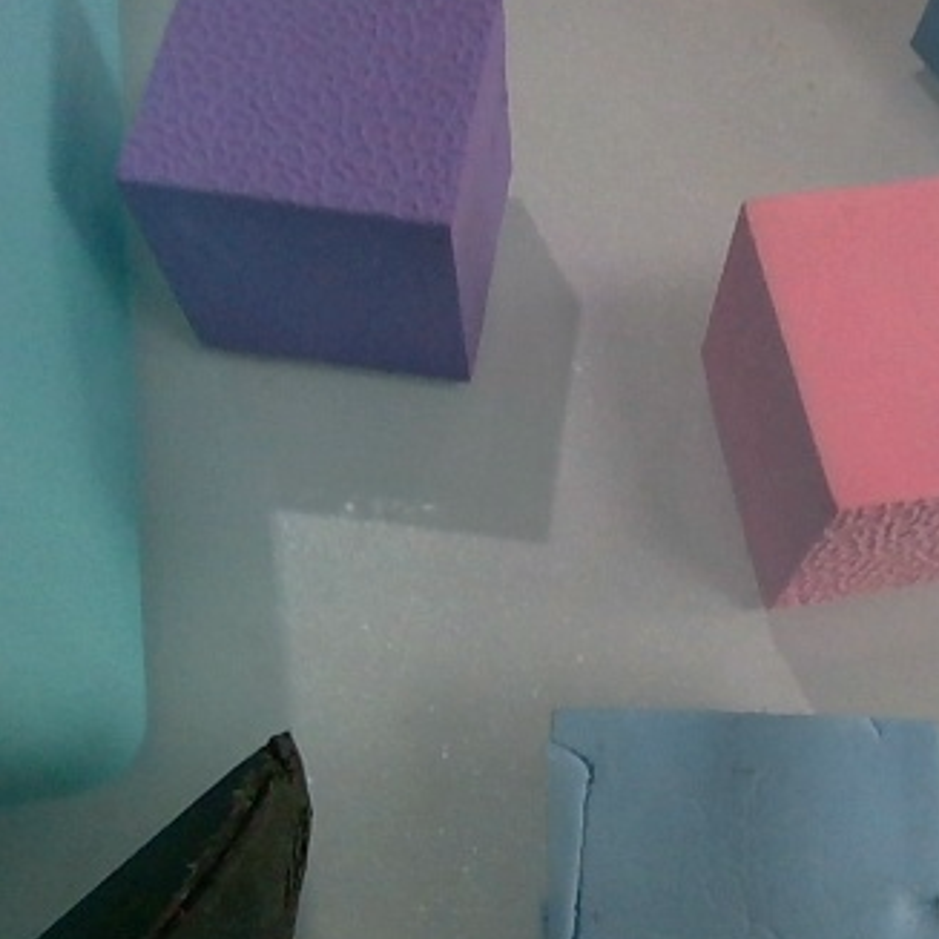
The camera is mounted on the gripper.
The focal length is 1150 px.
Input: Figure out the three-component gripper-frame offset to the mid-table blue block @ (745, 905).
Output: The move is 0.6 centimetres right, 6.0 centimetres down and 3.0 centimetres forward.
